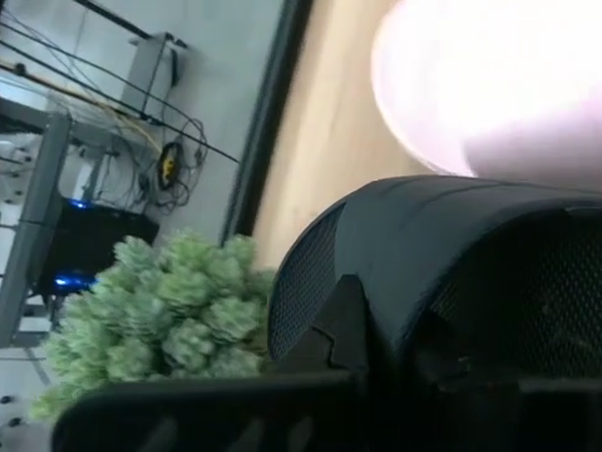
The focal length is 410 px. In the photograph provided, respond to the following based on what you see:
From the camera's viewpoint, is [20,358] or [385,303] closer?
[385,303]

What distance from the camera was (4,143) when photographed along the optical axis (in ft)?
7.644

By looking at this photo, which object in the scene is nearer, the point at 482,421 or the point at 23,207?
the point at 482,421

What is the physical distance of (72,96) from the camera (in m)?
2.335

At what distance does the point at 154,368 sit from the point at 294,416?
178 millimetres

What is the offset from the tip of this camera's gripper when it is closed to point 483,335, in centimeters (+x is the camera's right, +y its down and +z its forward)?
(3.4, 1.3, 0.8)

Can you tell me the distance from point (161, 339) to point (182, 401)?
17.5 cm

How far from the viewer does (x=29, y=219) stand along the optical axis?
2.180 m

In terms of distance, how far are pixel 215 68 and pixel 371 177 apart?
89.17 inches

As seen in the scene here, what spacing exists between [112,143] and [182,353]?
103.48 inches

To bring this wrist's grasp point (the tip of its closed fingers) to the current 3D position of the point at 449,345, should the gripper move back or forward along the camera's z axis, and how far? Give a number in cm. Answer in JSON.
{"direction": "back", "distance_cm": 4.1}

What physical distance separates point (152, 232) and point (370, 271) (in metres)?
2.479

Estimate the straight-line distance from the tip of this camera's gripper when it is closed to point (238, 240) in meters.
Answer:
0.133

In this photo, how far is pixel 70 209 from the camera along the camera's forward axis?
7.053 feet

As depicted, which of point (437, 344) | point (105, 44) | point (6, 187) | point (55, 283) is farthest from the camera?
point (105, 44)

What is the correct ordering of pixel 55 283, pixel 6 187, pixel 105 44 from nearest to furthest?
pixel 55 283 < pixel 6 187 < pixel 105 44

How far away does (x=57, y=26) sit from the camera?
2.646m

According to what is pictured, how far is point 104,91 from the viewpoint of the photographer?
260.6cm

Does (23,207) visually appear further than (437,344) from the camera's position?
Yes

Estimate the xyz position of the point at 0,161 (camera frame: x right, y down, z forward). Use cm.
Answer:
(-160.2, -34.6, 233.2)

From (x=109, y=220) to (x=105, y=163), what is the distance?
0.484m

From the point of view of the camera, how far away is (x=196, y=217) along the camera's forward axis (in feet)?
6.969

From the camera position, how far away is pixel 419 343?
0.069 meters

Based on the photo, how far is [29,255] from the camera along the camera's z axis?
86.74 inches

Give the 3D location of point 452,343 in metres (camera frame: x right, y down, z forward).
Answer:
(0.026, 0.020, 0.067)

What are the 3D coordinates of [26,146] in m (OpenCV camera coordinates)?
(-1.502, -0.439, 2.383)

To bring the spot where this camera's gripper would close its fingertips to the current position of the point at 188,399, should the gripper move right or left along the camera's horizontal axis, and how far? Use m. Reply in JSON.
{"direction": "left", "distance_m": 0.031}
